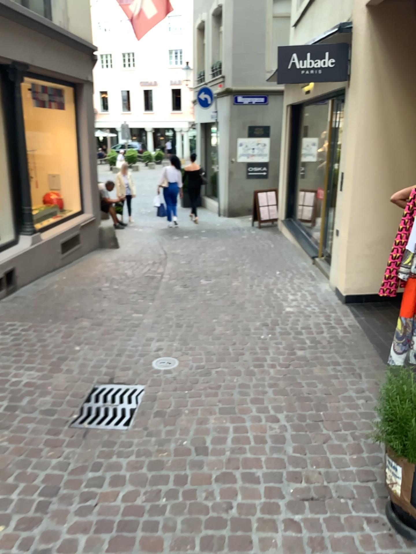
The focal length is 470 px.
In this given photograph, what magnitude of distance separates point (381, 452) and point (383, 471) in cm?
10

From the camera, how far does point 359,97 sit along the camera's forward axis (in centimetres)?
444

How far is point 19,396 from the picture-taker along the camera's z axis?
10.2 feet

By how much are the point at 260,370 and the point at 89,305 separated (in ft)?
7.32

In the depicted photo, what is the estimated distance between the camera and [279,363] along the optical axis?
11.7 feet

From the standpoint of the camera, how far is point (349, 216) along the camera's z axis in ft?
15.5

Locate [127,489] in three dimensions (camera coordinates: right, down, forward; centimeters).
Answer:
(-38, 105, 225)

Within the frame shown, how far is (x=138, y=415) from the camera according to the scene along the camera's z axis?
293 centimetres

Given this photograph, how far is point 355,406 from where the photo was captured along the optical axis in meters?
2.94

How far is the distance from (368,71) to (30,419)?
13.4ft

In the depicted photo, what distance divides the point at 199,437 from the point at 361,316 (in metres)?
2.55

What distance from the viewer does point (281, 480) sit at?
2.29m

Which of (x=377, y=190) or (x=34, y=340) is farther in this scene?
(x=377, y=190)

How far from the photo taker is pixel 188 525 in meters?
2.01

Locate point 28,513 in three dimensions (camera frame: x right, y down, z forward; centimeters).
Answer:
(-80, 109, 210)

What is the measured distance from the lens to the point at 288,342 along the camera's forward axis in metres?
3.98

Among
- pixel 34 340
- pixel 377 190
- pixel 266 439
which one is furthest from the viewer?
pixel 377 190

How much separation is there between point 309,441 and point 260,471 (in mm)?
397

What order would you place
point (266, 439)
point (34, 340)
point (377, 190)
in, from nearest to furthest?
point (266, 439) < point (34, 340) < point (377, 190)

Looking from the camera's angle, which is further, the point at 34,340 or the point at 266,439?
the point at 34,340

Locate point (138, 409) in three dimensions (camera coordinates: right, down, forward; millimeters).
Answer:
(-440, 890, 3010)

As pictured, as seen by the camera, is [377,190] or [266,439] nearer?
[266,439]

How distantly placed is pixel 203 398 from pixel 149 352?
2.87 feet
